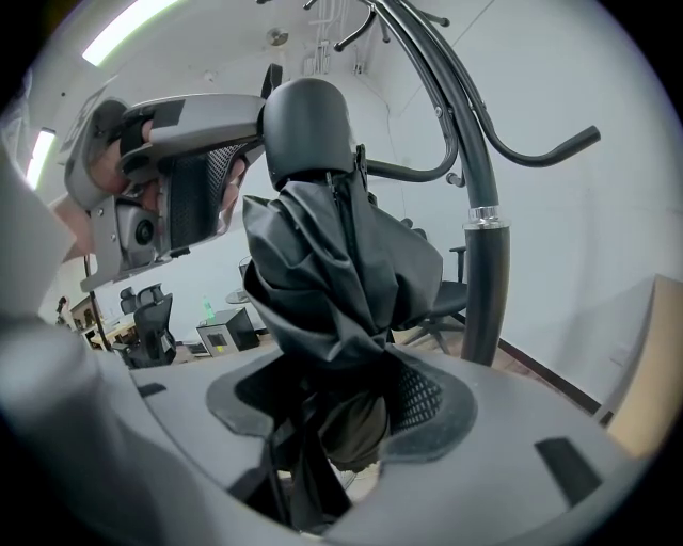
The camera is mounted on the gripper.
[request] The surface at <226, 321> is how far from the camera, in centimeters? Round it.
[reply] About 129 cm
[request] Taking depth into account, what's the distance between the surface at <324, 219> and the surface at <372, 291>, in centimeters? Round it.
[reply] About 4 cm
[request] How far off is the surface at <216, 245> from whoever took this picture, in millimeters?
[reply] About 1553 mm
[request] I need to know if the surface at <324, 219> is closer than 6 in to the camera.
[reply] Yes
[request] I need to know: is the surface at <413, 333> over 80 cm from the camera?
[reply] Yes
